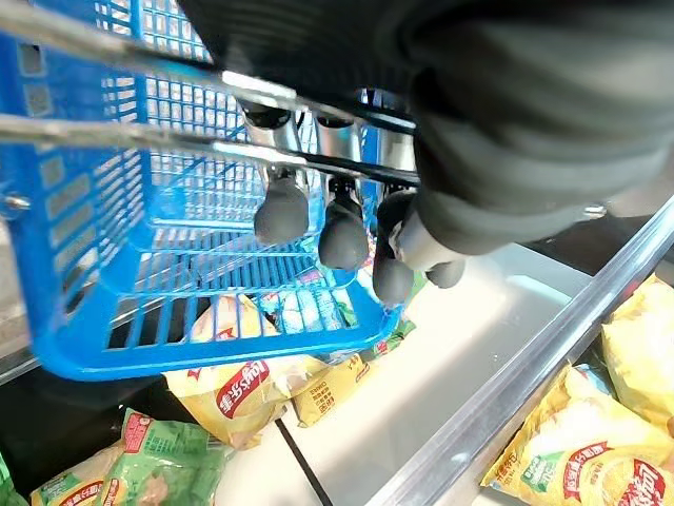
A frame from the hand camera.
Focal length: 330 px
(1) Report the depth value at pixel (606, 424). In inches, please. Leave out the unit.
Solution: 15.4
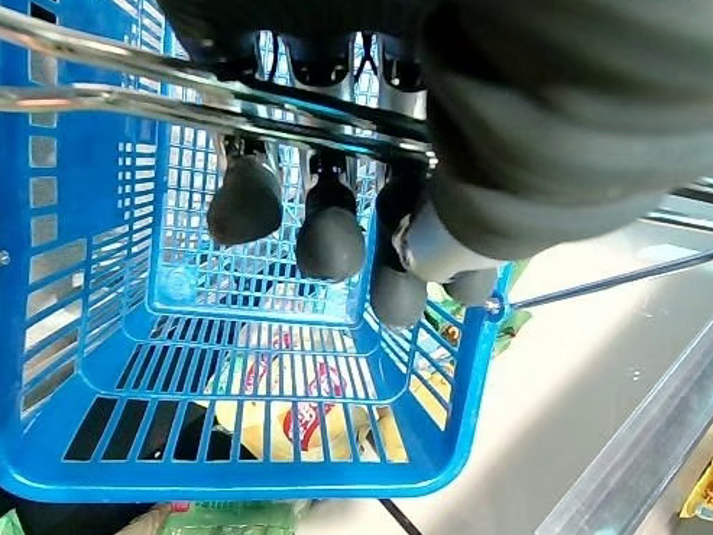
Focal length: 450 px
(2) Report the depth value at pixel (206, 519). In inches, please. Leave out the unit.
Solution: 20.2
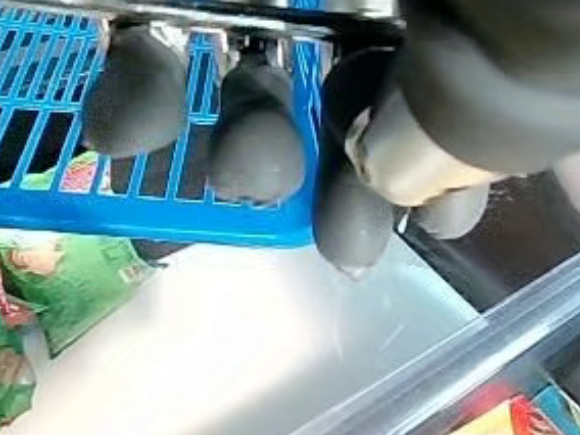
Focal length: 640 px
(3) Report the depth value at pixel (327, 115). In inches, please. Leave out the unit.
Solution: 4.7
